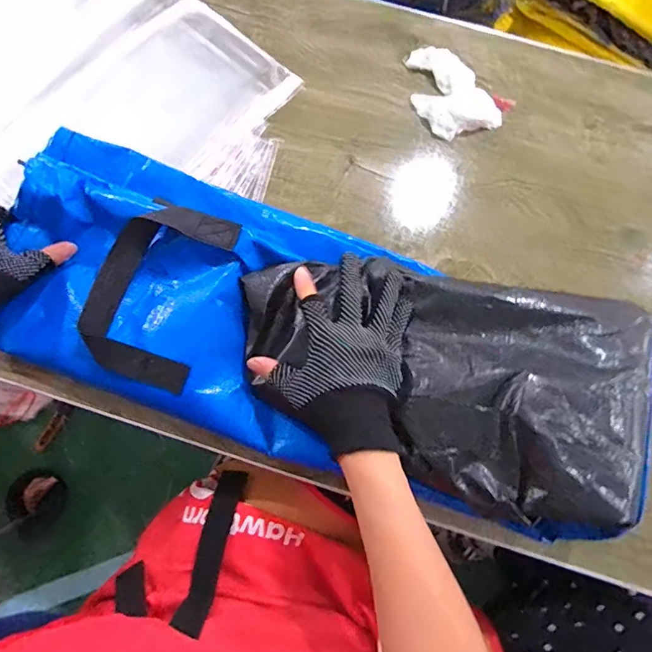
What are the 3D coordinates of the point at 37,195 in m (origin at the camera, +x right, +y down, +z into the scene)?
(-0.280, -0.126, 0.428)

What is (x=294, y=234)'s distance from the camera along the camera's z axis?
1.573 ft

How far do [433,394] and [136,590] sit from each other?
354 mm

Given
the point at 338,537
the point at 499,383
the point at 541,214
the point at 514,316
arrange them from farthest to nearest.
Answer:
the point at 541,214
the point at 338,537
the point at 514,316
the point at 499,383

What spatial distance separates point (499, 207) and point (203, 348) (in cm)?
37.2

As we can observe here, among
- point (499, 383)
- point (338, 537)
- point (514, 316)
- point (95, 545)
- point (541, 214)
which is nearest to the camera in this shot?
point (499, 383)

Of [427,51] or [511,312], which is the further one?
[427,51]

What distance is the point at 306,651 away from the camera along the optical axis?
1.345 ft

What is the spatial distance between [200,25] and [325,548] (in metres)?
0.654

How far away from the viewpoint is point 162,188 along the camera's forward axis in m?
0.481

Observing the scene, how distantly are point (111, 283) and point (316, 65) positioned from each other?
0.371 meters

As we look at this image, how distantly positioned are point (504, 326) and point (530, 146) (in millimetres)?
270

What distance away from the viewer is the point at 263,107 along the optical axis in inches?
21.49

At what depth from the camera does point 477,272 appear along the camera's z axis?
1.653ft

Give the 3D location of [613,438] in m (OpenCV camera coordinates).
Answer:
(0.223, 0.087, 0.354)

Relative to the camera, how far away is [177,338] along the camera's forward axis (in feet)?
1.386

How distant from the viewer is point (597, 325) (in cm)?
40.8

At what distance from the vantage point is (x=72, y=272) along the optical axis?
0.460m

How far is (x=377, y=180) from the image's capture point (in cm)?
52.5

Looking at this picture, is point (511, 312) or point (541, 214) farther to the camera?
point (541, 214)

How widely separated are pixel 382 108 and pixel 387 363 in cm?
34.1

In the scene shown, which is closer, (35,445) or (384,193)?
(384,193)

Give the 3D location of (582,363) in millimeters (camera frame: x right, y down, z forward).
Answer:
(218, 32, 388)
